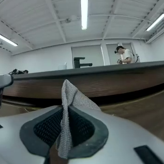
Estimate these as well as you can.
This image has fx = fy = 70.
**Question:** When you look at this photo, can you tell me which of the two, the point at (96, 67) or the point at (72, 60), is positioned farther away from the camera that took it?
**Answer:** the point at (72, 60)

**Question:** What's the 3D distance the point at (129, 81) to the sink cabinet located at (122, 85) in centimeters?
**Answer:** 2 cm

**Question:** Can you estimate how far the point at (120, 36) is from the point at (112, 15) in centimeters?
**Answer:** 170 cm

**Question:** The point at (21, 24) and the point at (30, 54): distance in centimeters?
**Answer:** 193 cm

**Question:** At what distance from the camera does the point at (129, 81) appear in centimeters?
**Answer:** 16 cm

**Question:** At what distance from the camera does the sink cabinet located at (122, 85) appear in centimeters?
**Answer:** 16 cm

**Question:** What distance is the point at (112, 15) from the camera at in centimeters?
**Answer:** 168 cm

